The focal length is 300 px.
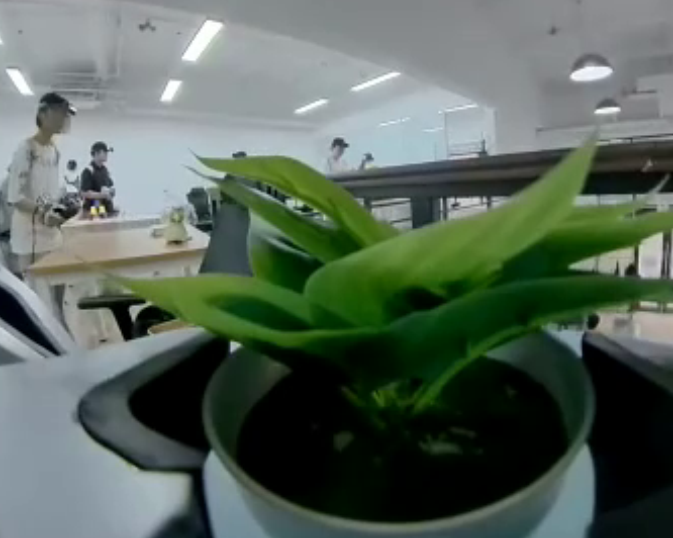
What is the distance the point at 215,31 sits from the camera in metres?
2.750

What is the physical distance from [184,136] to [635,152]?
7834 mm

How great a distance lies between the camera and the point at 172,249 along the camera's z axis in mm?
1316

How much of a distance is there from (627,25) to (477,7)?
2.544 m

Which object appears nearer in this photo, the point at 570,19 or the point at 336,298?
the point at 336,298

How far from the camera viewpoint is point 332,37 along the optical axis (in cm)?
211.1

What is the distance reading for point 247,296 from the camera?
0.089 meters

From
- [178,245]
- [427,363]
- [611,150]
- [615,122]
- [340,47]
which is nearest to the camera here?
[427,363]

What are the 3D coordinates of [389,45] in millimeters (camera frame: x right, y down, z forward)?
(451, -2184, 2454)

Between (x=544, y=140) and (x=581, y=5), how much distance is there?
352.7 centimetres

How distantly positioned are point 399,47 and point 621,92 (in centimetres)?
496.3

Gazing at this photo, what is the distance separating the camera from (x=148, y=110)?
576.2cm

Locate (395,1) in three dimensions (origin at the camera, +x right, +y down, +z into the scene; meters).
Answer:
(0.483, -2.628, 2.246)

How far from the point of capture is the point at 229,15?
5.243 ft

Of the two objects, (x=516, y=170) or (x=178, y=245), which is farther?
(x=178, y=245)

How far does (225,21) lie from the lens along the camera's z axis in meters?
1.625

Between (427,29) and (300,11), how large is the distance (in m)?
1.684

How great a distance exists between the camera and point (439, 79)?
3031 mm

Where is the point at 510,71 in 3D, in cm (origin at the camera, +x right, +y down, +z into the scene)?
(293.9, -331.6, 394.2)

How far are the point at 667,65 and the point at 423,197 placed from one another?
22.657 ft

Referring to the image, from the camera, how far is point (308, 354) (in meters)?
0.083

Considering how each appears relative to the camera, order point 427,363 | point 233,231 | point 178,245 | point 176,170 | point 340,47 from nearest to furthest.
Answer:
point 427,363 < point 233,231 < point 178,245 < point 340,47 < point 176,170

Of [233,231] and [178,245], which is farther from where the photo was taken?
[178,245]
